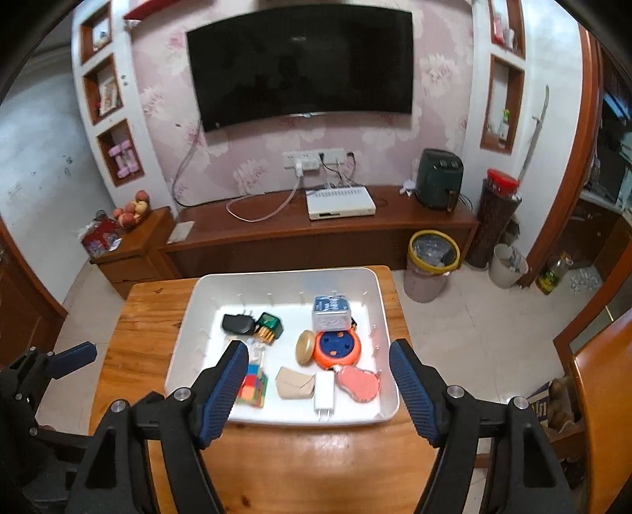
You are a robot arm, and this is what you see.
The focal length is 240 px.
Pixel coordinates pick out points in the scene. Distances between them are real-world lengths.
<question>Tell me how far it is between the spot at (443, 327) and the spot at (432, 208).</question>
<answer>About 620 millimetres apart.</answer>
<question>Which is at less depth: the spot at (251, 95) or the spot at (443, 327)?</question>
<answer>Going with the spot at (251, 95).</answer>
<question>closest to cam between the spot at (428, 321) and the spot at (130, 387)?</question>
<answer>That would be the spot at (130, 387).</answer>
